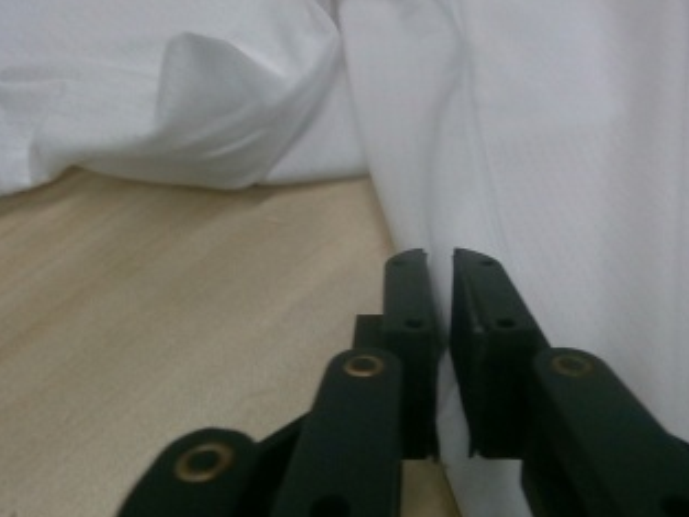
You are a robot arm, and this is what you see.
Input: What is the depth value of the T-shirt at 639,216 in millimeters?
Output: 115
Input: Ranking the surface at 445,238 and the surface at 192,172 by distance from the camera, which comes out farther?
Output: surface at 192,172
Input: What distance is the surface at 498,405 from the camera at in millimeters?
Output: 74
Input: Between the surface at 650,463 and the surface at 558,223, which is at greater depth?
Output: surface at 558,223
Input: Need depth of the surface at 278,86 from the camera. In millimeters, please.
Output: 125
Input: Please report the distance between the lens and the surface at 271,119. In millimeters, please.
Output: 129
